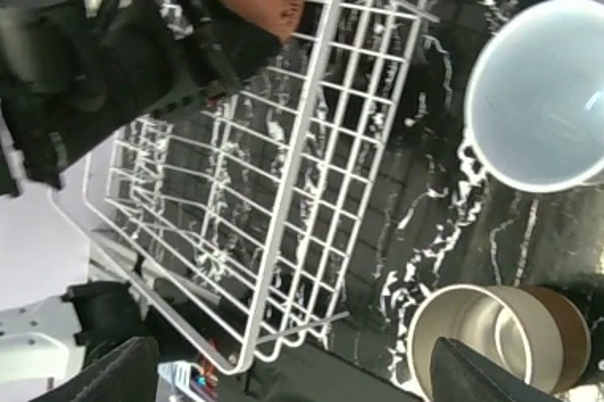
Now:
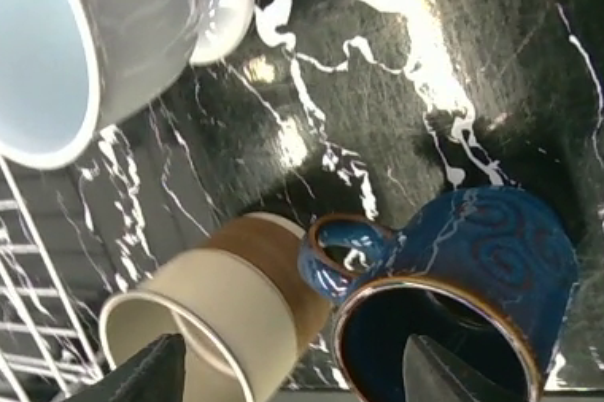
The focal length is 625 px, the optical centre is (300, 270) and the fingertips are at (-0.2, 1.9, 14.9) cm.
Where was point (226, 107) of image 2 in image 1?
[590, 214]
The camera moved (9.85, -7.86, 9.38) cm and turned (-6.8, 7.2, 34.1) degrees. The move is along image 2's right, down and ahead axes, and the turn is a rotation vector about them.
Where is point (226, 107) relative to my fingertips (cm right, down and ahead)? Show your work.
In image 1: (590, 214)
Lens distortion: small
With the camera's turn undone = (590, 214) rotated by (6.8, -7.2, -34.1) degrees = (411, 16)
Disparity in x = 411 - 226 = 185 px
Pixels from centre = 411 - 300 = 111 px
Depth = (focal length * move right - pixels from centre * move ahead) / disparity = (625 * 9.85 - 111 * 9.38) / 185 = (6156.25 - 1041.18) / 185 = 5115.07 / 185 = 27.6 cm
Right of the camera = (x - centre x) * depth / focal length = (226 - 300) * 27.6 / 625 = -3.3 cm
Down from the camera = (y - centre y) * depth / focal length = (107 - 270) * 27.6 / 625 = -7.2 cm
From the fingertips = (right, down, depth) - fingertips = (-3.3, -7.2, 27.6) - (-0.2, 1.9, 14.9) = (-3.1, -9.1, 12.7) cm
Is that point where the fingertips would close? no
